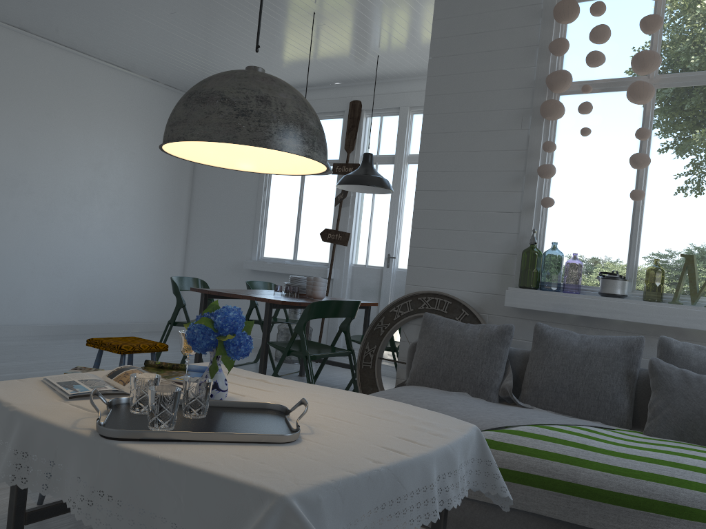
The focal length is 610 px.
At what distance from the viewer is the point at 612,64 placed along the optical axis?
4087 millimetres

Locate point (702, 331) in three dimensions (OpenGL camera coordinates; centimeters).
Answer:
(210, -34, -367)

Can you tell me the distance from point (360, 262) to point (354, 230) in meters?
0.43

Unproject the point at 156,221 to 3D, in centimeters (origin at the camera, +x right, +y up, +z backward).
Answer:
(-294, 81, -912)

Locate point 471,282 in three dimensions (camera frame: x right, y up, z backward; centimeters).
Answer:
(87, -5, -449)

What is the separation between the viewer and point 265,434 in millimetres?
1747

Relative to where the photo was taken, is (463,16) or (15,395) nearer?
(15,395)

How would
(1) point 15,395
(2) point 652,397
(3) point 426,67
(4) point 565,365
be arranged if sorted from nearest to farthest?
(1) point 15,395 → (2) point 652,397 → (4) point 565,365 → (3) point 426,67

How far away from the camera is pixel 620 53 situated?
4060mm

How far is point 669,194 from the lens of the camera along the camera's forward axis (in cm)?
386

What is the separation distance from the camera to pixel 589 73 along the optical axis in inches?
164

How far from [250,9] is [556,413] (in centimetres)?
475

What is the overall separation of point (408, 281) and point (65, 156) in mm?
5389

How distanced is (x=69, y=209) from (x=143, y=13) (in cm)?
289

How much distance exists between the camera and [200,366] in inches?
104

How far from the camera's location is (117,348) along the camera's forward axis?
4.17 metres

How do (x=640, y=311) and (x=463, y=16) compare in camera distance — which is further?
(x=463, y=16)

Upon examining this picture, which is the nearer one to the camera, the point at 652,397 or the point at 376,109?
the point at 652,397

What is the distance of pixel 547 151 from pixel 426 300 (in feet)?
4.48

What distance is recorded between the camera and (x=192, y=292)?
31.2 ft

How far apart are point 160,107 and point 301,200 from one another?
2.62 m

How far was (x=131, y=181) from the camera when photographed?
28.5 feet

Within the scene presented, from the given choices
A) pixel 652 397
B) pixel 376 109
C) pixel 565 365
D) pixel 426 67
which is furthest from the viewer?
pixel 376 109
